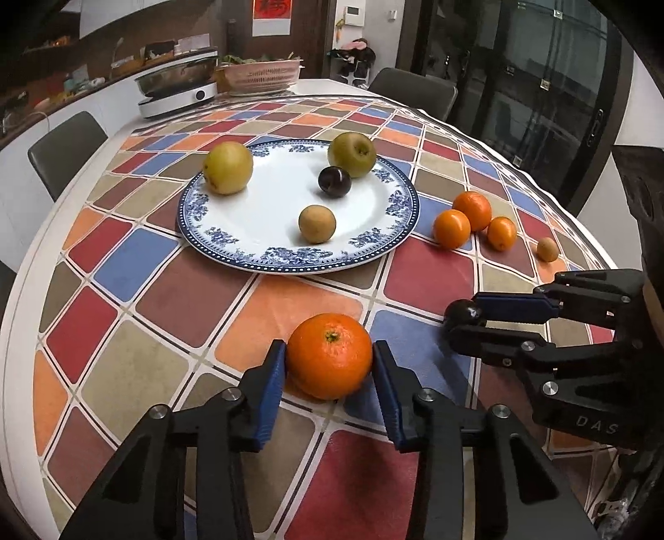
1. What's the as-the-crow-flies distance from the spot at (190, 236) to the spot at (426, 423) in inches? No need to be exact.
Approximately 7 inches
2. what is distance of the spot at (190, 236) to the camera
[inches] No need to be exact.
Approximately 6 inches
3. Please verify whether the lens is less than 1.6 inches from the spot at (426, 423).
No
